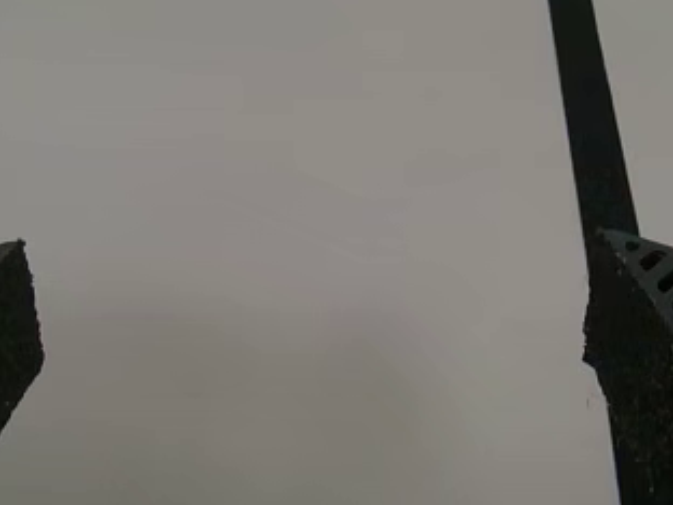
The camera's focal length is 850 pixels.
The range from the camera to the spot at [272, 61] is 44.6 cm.
As the crow flies, the spot at [145, 268] to the spot at [126, 197] is 4.4 cm.
The spot at [117, 288] lies at roughly 35.3 cm from the camera.
Seen from the camera, the spot at [9, 434] lies at a depth of 31.0 cm.
